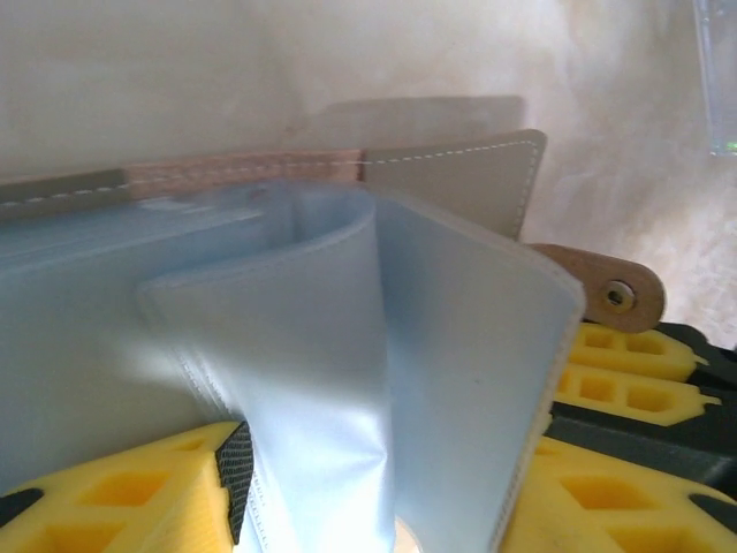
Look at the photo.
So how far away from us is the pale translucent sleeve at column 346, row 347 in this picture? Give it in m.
0.09 m

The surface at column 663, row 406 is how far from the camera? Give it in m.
0.11 m

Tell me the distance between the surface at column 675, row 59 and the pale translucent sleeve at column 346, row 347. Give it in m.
0.16 m

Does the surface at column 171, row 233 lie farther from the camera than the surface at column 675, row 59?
no

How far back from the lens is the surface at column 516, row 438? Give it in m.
0.07 m

